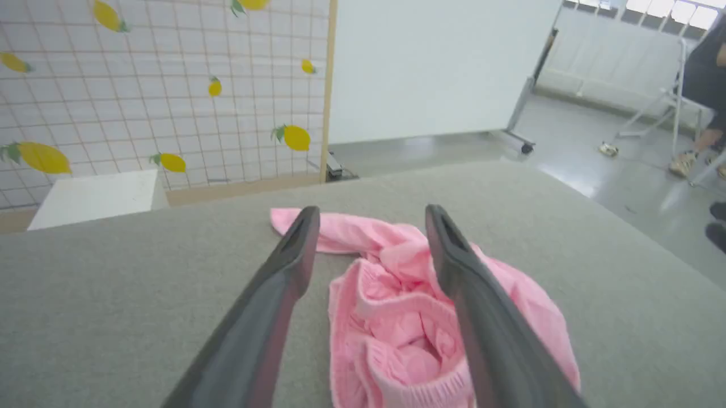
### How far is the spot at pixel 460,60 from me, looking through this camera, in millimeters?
1160 mm

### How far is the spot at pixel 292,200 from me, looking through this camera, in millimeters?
364 mm

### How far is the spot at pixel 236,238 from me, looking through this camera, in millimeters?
291 mm

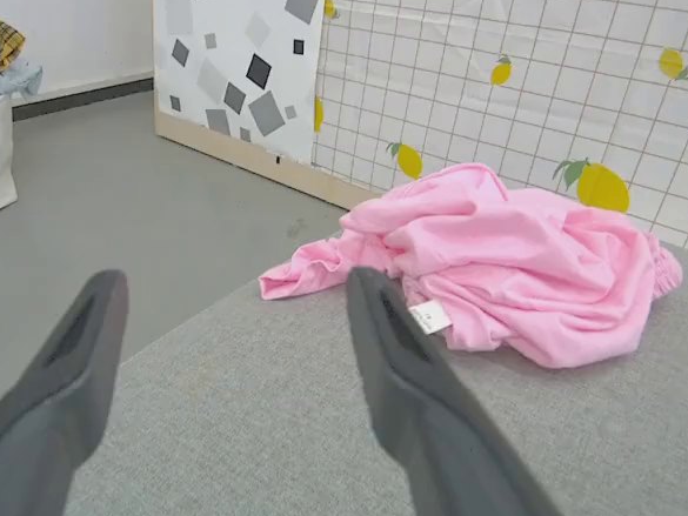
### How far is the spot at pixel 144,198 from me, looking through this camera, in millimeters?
1323 mm

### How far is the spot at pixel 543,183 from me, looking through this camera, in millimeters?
1075 mm

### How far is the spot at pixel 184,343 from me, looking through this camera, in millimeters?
357 mm

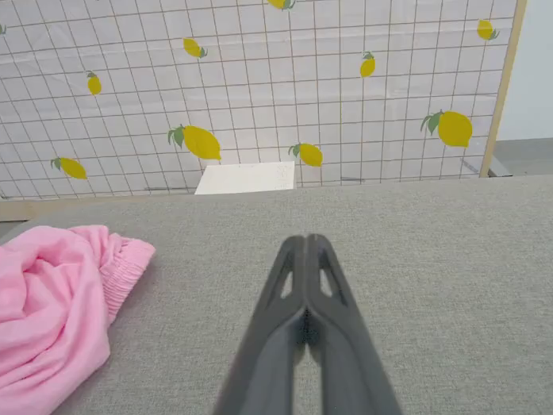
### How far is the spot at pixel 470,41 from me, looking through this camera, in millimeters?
771 mm

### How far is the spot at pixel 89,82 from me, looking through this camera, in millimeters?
861 mm

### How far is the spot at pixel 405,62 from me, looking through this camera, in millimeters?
804 mm

